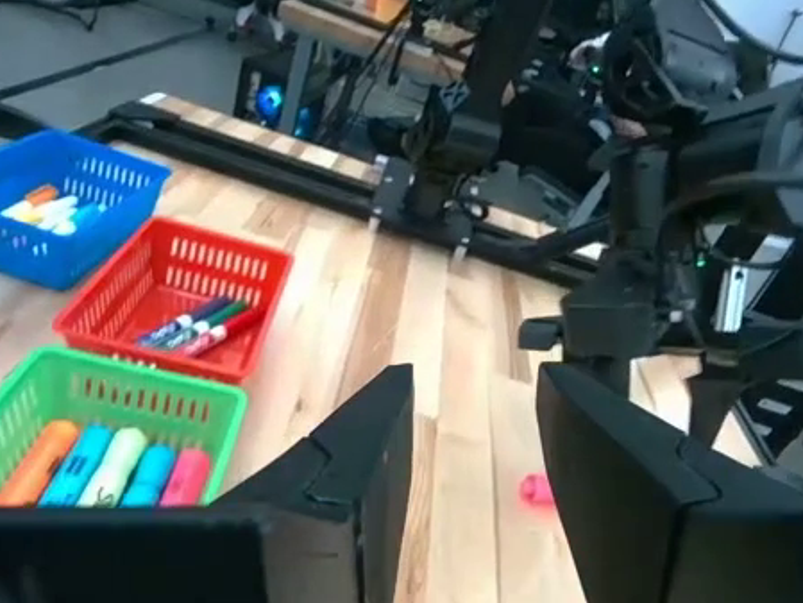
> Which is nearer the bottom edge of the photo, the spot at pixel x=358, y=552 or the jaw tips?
The spot at pixel x=358, y=552
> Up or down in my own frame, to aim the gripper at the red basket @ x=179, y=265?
down
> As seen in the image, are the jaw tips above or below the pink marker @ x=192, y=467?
Above
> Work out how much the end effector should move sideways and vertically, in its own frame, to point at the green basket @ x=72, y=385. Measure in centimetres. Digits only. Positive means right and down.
-20.4, +9.9
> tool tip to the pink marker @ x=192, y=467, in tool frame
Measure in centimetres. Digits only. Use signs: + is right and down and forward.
-14.1, +14.5, +16.9
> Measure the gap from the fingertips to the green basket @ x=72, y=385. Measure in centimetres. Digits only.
28.9
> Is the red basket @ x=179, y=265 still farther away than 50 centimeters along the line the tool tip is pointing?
Nope
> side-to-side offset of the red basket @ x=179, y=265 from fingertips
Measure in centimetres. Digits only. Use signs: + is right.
-20.8
